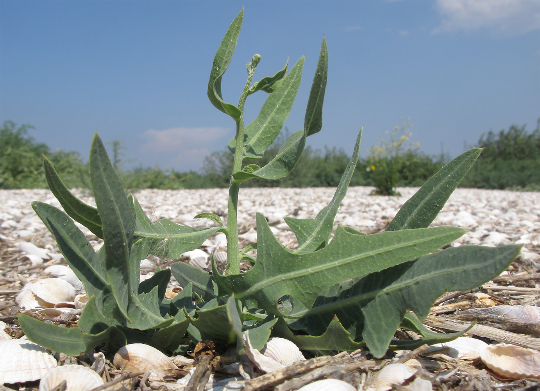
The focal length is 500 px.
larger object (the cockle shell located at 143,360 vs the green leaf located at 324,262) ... green leaf
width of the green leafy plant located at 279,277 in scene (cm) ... 18.5
